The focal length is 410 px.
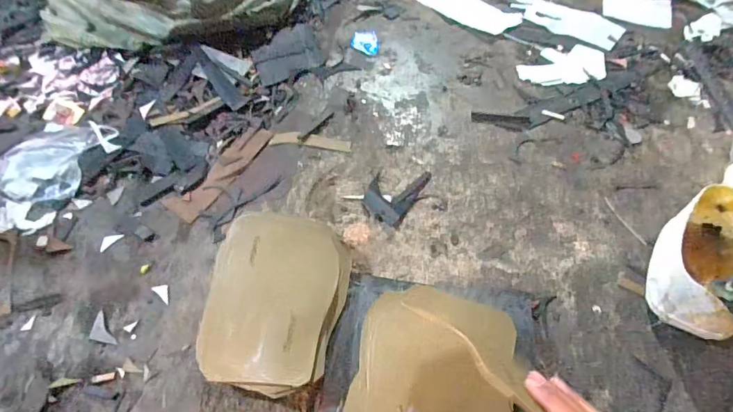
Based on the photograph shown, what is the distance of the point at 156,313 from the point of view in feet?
2.323

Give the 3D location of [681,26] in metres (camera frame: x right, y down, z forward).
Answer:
(0.786, -0.448, 1.030)

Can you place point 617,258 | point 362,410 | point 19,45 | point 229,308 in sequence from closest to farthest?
point 362,410 < point 229,308 < point 617,258 < point 19,45

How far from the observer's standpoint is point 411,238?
73.1cm

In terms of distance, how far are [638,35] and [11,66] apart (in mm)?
1595

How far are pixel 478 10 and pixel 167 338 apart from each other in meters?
1.056

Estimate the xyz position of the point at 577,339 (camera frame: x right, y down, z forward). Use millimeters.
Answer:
(312, 197, 611)

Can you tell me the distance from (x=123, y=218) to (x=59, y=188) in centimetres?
16.0

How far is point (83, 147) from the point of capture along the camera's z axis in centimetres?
89.1

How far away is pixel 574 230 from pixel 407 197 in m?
0.295

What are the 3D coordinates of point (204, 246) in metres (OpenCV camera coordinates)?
(-0.299, 0.074, 0.765)

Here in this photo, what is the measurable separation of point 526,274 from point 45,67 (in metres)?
1.252

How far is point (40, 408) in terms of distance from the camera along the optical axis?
0.634m

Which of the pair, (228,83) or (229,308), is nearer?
(229,308)

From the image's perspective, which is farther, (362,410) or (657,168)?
(657,168)

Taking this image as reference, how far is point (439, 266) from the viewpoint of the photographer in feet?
2.283

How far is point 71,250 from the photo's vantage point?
78.9 cm

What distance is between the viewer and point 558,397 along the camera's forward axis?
0.312 metres

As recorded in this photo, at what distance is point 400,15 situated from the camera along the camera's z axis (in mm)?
1105

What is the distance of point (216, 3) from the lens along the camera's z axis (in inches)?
39.46

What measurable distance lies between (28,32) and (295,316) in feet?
3.841

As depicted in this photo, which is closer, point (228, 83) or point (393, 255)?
point (393, 255)

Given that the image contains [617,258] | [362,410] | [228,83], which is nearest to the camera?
[362,410]
